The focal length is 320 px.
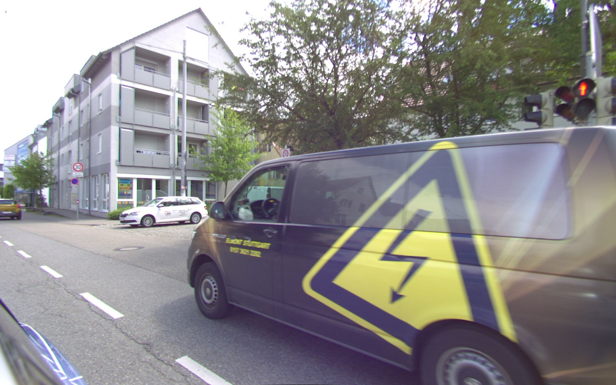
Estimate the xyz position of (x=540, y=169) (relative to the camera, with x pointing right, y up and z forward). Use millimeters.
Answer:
(1347, 122, 1821)

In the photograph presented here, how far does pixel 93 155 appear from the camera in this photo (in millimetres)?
24979

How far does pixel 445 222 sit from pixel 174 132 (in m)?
25.3

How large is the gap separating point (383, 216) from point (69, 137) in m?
39.4

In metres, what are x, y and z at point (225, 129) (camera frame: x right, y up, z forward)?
(-6.02, 4.66, 24.67)

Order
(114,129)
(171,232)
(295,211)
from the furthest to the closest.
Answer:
1. (114,129)
2. (171,232)
3. (295,211)

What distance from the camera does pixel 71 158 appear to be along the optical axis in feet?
107

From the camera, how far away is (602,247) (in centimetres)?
158

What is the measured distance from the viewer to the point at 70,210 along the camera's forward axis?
104ft

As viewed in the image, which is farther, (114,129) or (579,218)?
(114,129)

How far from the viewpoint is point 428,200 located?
7.17 feet

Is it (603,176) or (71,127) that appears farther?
(71,127)

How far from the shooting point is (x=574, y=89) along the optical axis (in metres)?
5.16

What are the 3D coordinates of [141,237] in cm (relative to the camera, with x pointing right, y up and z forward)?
(-605, -168, 1198)

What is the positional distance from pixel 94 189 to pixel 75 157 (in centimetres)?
721

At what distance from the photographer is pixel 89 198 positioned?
25369 millimetres

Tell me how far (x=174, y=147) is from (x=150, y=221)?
10.8 m

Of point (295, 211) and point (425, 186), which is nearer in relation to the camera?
point (425, 186)

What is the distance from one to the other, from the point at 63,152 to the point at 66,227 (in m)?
23.0

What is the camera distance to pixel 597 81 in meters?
4.54

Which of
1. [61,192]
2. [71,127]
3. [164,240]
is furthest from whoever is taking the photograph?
[61,192]

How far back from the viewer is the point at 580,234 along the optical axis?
164 cm

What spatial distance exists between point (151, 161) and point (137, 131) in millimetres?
2234
